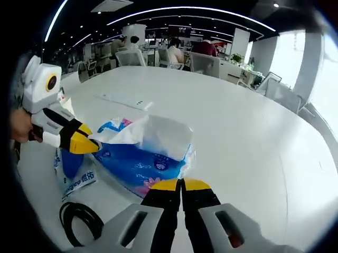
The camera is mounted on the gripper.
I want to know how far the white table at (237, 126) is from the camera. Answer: It's 0.329 m away.
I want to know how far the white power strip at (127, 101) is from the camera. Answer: It's 0.379 m away.
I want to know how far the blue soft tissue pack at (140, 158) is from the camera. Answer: It's 0.137 m away.
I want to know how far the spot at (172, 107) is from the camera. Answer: It's 0.367 m away.
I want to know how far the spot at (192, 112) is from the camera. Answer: It's 0.358 m away.
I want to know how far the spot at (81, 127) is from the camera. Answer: It's 0.138 m away.
